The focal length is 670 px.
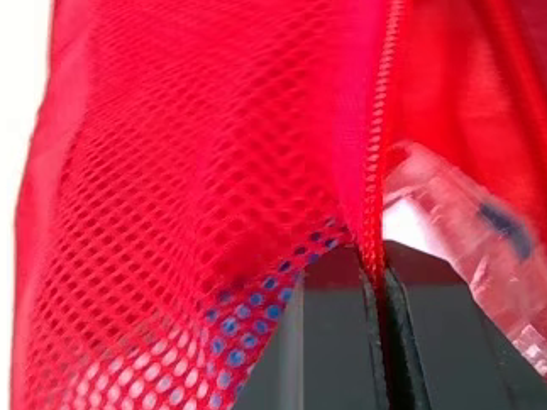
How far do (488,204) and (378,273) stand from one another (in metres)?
0.047

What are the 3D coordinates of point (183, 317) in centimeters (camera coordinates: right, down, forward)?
(-1.5, 1.9, 11.7)

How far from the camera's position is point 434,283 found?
76 millimetres

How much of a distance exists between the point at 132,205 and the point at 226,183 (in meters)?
0.024

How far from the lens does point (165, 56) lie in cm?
15.6

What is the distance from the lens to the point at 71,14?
0.190 metres

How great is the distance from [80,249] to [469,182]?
3.05 inches

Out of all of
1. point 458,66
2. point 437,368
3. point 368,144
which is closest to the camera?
point 437,368

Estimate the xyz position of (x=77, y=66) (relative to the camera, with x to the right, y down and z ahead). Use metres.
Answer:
(-0.052, -0.036, 0.178)

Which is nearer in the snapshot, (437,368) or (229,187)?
(437,368)

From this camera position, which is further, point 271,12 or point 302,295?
point 271,12

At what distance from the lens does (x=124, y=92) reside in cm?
15.8

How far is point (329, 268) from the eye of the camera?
0.082 meters

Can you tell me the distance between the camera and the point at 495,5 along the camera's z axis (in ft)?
0.455

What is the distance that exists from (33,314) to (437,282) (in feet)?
0.299

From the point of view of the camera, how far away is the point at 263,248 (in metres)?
0.113

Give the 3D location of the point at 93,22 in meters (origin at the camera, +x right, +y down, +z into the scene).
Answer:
(-0.048, -0.049, 0.179)

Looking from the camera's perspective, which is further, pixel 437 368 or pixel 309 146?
pixel 309 146

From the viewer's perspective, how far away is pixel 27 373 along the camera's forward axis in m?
0.129

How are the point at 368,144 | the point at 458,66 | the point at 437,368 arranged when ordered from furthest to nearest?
the point at 458,66 → the point at 368,144 → the point at 437,368

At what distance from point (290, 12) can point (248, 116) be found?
2.7 centimetres

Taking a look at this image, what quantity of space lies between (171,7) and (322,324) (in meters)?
0.113

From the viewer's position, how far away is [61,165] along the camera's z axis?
0.524 feet
